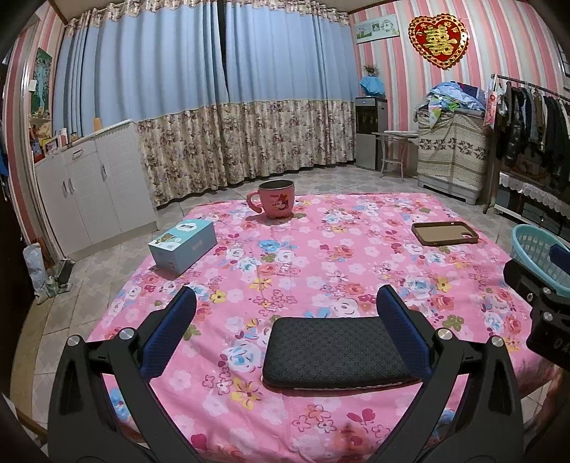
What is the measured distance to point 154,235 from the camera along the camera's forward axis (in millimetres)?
1528

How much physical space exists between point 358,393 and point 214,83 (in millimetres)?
2540

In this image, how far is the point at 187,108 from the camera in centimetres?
186.3

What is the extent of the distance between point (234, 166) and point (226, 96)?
2.646 ft

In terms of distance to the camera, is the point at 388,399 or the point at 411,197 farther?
the point at 411,197

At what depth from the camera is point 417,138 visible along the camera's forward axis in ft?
6.939

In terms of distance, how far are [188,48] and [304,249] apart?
8.143ft

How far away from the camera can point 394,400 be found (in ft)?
0.414

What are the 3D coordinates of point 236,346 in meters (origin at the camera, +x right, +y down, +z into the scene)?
(-0.051, 0.124, 0.201)

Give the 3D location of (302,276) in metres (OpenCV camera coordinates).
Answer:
(0.025, 0.069, 0.304)

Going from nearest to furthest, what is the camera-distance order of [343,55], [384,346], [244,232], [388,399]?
[388,399] < [384,346] < [244,232] < [343,55]

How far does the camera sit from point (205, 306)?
0.259m

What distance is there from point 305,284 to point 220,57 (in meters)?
2.505

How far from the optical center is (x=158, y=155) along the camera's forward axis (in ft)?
6.197

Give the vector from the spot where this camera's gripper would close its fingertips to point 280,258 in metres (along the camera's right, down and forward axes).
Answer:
(-0.006, 0.016, 0.217)

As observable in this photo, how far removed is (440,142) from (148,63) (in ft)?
9.985

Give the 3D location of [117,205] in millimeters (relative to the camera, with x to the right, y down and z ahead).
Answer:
(-1310, -167, 1353)

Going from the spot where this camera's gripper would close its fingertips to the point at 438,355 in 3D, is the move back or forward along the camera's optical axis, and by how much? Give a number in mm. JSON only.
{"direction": "back", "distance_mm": 79}

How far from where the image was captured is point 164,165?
6.460 feet

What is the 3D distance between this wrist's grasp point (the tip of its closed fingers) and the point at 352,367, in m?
0.105

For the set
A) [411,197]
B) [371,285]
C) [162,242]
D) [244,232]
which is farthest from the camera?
[411,197]

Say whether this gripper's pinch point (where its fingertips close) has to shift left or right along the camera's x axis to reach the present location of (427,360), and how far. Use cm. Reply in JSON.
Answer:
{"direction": "right", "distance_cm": 4.9}

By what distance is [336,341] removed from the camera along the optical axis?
18.1 cm

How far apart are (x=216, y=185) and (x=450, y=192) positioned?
248.1cm

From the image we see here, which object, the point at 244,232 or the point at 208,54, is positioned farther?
the point at 208,54

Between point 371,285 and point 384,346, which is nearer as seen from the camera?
point 384,346

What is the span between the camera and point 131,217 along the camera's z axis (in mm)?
1471
